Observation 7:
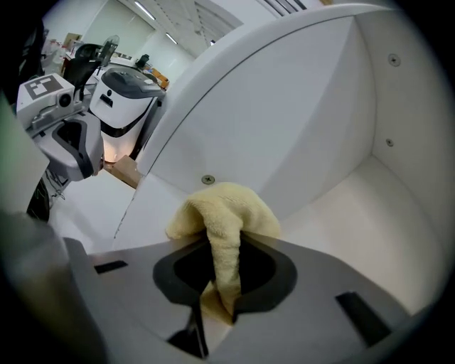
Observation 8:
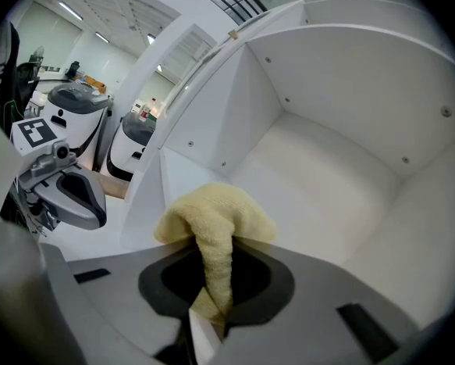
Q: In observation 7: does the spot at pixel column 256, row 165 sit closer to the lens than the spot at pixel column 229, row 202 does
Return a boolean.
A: False
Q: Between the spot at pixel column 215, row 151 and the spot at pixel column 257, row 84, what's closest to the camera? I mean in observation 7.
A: The closer one is the spot at pixel column 257, row 84.
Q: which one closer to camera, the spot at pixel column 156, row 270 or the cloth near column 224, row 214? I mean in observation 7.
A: That's the spot at pixel column 156, row 270.
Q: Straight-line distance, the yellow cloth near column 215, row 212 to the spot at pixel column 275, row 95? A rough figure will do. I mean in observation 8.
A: About 15 inches.
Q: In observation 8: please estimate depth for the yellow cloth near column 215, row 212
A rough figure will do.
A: I'd estimate 3 inches.
